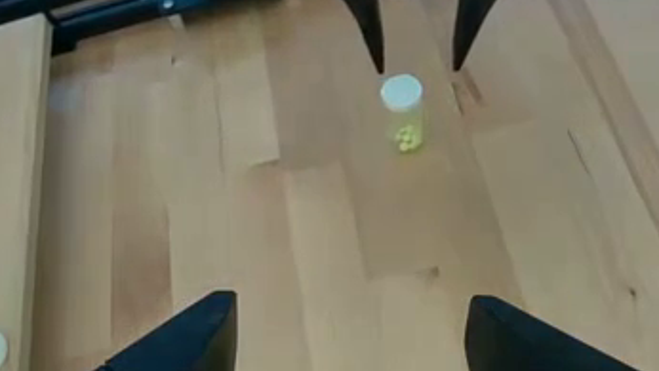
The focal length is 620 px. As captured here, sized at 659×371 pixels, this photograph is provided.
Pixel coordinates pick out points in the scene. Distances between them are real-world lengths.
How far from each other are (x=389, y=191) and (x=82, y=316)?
0.800 feet

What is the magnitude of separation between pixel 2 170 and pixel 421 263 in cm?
32.5

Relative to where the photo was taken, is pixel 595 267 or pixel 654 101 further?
pixel 654 101

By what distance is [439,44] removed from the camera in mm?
511

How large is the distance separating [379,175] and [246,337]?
0.152m

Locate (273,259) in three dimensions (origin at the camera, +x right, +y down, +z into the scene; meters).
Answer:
(-0.041, 0.054, 0.440)

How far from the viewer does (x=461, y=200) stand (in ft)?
1.438

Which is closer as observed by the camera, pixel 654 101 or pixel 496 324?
pixel 496 324

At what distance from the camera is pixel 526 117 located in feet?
1.518

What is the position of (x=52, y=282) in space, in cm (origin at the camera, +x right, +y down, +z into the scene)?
(-21.4, 7.5, 46.0)

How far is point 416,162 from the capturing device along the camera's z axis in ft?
1.510

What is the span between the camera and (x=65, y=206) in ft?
1.622

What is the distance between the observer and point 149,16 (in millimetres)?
581

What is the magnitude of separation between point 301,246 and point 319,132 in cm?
9.8

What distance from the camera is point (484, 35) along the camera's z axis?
1.665 feet

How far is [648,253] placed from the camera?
0.397 meters

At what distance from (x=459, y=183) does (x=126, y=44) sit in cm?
33.9

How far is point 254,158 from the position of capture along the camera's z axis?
0.486 metres

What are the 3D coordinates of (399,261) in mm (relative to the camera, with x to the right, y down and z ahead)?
(47, 53, 423)

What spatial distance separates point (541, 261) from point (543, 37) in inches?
7.50

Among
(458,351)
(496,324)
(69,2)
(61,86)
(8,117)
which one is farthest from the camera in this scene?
(69,2)

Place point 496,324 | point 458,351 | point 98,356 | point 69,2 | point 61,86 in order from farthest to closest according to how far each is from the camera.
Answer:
point 69,2
point 61,86
point 98,356
point 458,351
point 496,324
